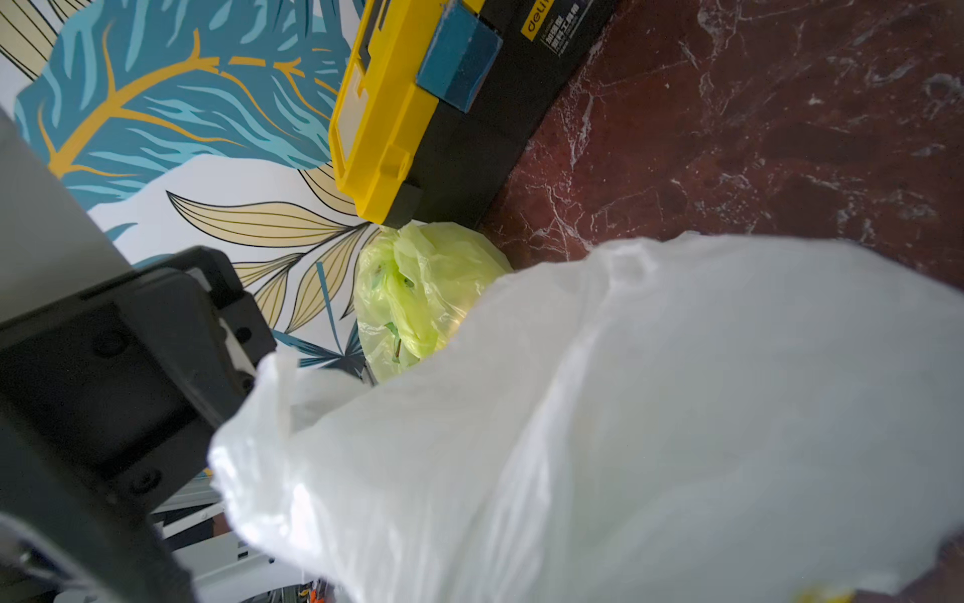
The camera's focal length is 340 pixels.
how much left or right till im lined up with the lime-green bag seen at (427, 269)
Reply in plain English. Answer: Probably 4.8 cm left.
